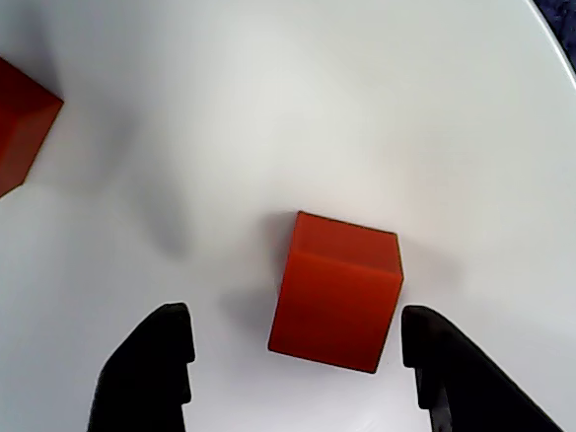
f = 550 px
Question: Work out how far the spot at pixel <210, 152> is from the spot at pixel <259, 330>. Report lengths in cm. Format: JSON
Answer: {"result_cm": 4.4}

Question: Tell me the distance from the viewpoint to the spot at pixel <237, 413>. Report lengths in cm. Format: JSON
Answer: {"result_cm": 13.6}

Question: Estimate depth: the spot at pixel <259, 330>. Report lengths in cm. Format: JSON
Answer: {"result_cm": 12.8}

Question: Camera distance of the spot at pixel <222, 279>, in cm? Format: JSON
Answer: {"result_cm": 12.5}

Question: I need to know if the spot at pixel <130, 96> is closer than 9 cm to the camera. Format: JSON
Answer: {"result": false}

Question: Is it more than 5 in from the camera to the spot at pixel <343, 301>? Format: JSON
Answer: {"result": false}

